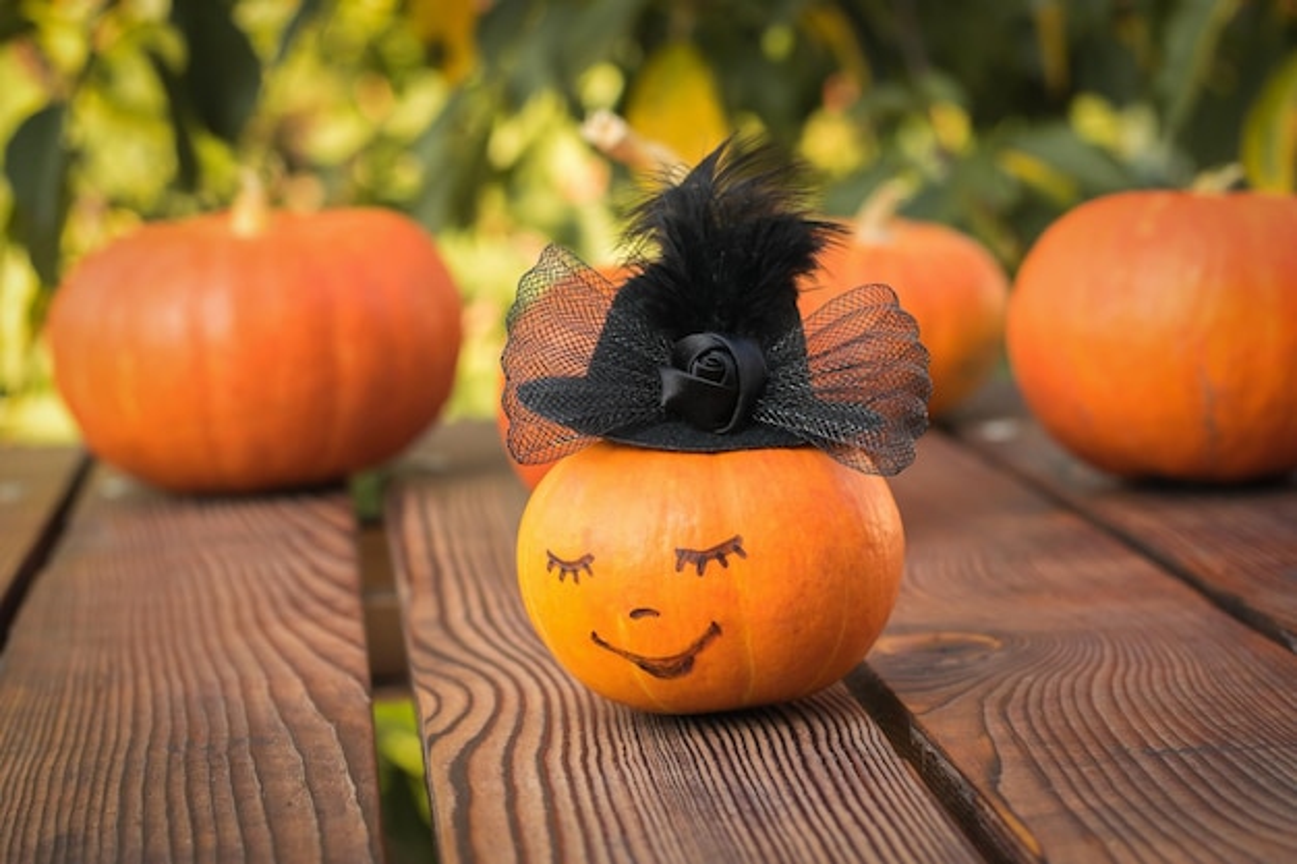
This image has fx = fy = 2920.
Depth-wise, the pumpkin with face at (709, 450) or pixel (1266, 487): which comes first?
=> It's the pumpkin with face at (709, 450).
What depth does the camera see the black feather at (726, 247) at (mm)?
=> 763 millimeters.
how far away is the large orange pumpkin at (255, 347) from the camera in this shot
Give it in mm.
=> I'd estimate 1105 millimeters.
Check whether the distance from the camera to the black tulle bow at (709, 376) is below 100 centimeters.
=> Yes.
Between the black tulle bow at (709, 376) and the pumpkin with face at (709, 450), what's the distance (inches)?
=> approx 0.8 inches
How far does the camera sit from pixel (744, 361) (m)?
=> I'd estimate 0.751 meters.
